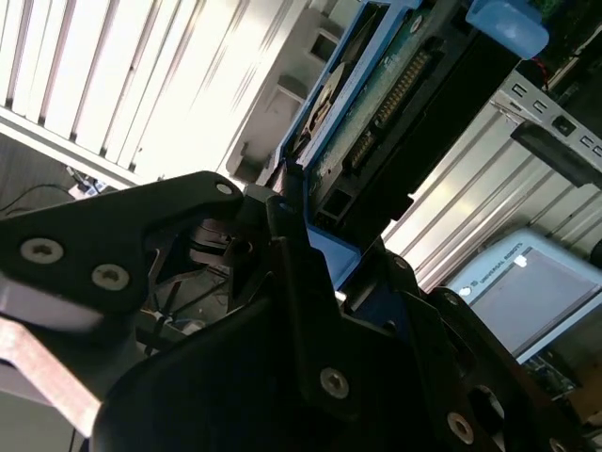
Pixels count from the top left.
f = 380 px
From the camera's viewpoint, is the spot at pixel (19, 351) closer in than the spot at pixel (385, 331)? Return a boolean.
=> True
how far away is the spot at pixel (64, 194) from the camera in this shot
=> 147.4 cm.
As seen in the photo, which lies farther from the camera: the spot at pixel (276, 63) or the spot at pixel (370, 400)?
=> The spot at pixel (276, 63).
